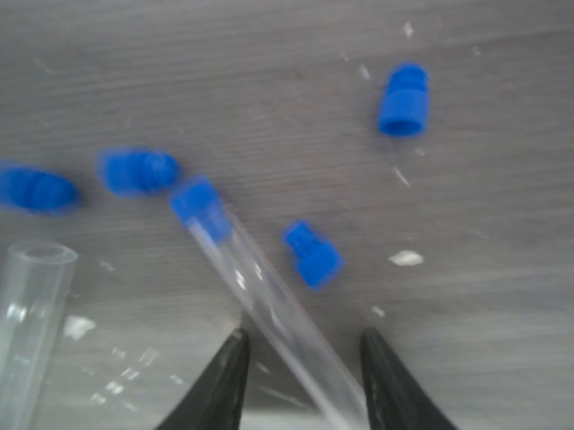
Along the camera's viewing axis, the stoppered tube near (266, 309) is 97 millimetres out.
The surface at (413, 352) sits 95 millimetres from the camera.
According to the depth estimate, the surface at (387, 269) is 93 millimetres from the camera.
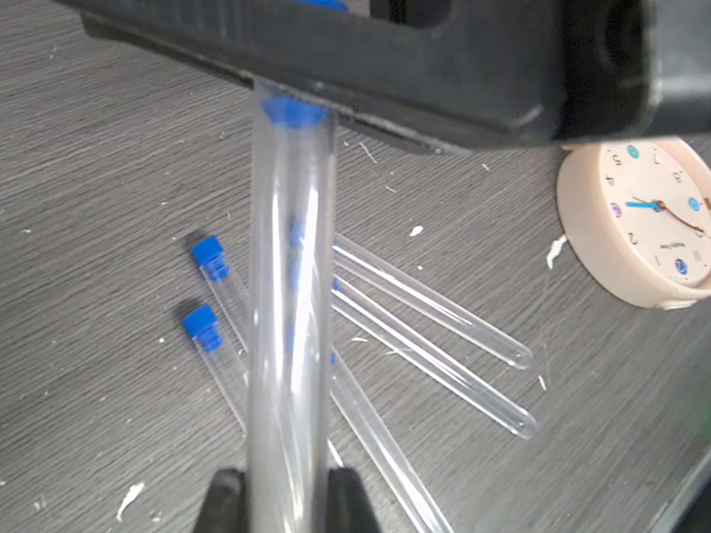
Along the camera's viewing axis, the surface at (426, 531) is 293 millimetres out.
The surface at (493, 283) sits 361 millimetres from the camera.
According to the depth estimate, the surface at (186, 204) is 277 millimetres from the camera.
